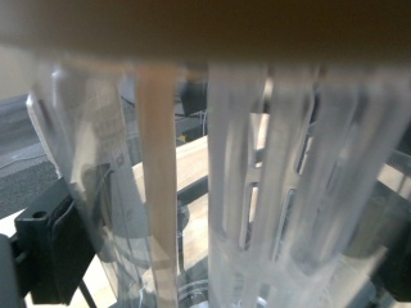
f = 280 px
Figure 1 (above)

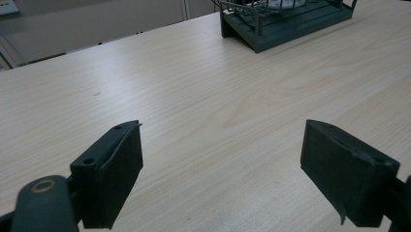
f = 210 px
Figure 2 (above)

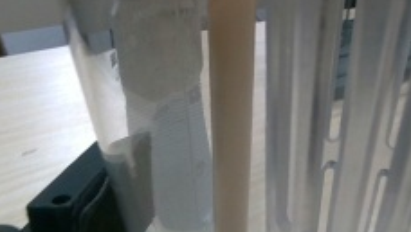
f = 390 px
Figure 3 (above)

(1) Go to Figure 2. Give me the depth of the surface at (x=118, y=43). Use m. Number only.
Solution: 0.44
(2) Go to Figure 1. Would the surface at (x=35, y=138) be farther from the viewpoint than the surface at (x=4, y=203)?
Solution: Yep.
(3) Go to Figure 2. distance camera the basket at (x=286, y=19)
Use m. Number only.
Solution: 0.36
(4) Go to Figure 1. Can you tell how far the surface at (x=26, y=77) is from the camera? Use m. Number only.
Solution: 1.19
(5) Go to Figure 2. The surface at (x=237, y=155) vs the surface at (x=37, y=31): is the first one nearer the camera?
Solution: Yep.
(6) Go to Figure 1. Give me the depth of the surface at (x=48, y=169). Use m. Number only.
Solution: 1.29
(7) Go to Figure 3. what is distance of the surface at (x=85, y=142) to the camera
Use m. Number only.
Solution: 0.30
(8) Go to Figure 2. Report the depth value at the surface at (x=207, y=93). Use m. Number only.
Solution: 0.26
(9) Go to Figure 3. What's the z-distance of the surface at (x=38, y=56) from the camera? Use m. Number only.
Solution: 0.45
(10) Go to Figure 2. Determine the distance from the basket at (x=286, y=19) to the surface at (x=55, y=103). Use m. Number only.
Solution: 0.38
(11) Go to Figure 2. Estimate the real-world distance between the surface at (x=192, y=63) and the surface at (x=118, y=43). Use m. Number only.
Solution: 0.21
